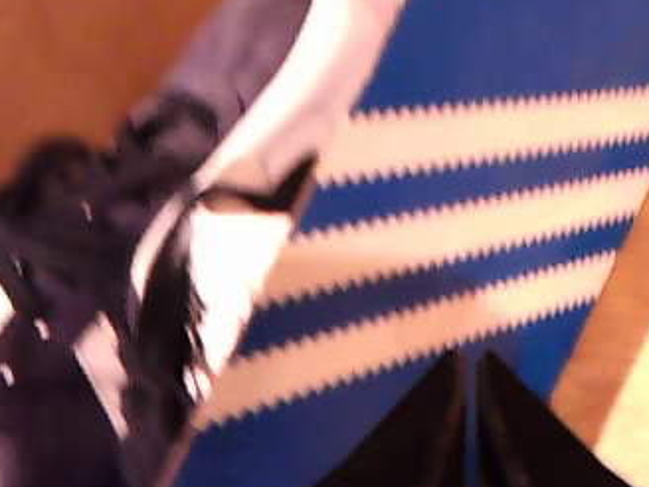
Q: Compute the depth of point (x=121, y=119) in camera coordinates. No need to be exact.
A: approx. 34 cm
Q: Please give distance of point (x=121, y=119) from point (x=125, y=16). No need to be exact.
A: approx. 4 cm
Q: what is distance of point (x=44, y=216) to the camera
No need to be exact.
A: approx. 27 cm
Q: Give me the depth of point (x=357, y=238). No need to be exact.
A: approx. 18 cm
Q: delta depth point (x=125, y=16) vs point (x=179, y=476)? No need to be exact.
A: approx. 15 cm
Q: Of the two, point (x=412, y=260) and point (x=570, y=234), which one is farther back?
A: point (x=570, y=234)
